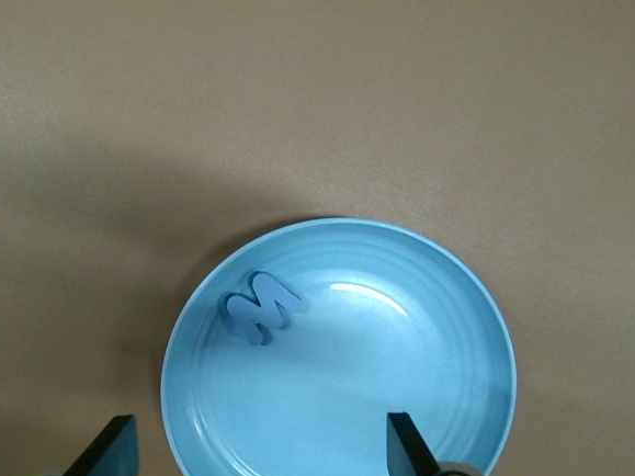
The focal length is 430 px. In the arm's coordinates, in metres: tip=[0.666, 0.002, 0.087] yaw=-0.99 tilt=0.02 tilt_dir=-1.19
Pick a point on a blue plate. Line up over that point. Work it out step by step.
Blue plate: pixel (463, 329)
Spot straight below the gripper: (268, 348)
Error right in the image ≈ 0.114 m
Error up in the image ≈ 0.011 m
Image right, in the arm's axes = (cos(yaw), sin(yaw)) = (cos(-0.99), sin(-0.99)) = (0.549, -0.836)
Image up, in the arm's axes = (-sin(yaw), cos(yaw)) = (0.836, 0.549)
Move = error right × image right + error up × image up = 0.114 × (0.549, -0.836) + 0.011 × (0.836, 0.549) = (0.072, -0.089) m
New position = tip + move = (0.666, 0.002) + (0.072, -0.089) = (0.738, -0.087) m
Length of the move = √(0.072² + (-0.089)²) = 0.114 m
Lined up before the move (within 0.02 m)? 0.114 ≥ 0.02, so no
